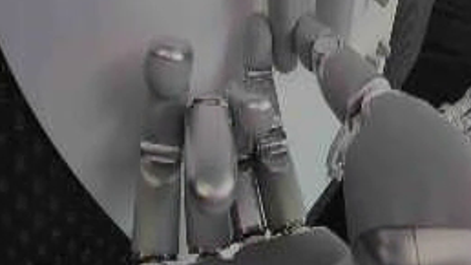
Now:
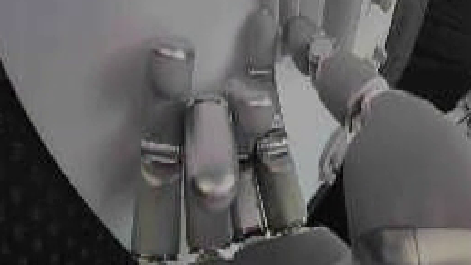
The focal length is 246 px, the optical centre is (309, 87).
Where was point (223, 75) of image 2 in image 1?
[223, 75]
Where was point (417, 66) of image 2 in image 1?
[426, 58]
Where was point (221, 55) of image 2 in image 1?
[221, 56]
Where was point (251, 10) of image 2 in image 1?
[247, 12]
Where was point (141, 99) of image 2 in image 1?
[147, 99]
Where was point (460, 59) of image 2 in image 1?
out of view
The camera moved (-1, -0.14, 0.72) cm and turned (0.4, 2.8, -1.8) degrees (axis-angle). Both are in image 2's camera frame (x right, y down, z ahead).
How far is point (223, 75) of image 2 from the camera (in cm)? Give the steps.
Same point in image 1: (223, 75)
Lens distortion: small
With the camera's turn undone = (223, 75) rotated by (-0.4, -2.8, 1.8) degrees = (210, 74)
Disparity in x = 210 − 223 = -13 px
Pixels from centre = 210 − 309 = -99 px
Depth = (focal length × move right − pixels from centre × move ahead) / disparity = (246 × (-1) − (-99) × 0.72) / (-13) = (-246 − (-71.28)) / (-13) = -174.72 / (-13) = 13.4 cm
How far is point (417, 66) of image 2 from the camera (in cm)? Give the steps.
Same point in image 1: (426, 58)
Lens distortion: too large to triangulate
Depth ≈ 134.2 cm
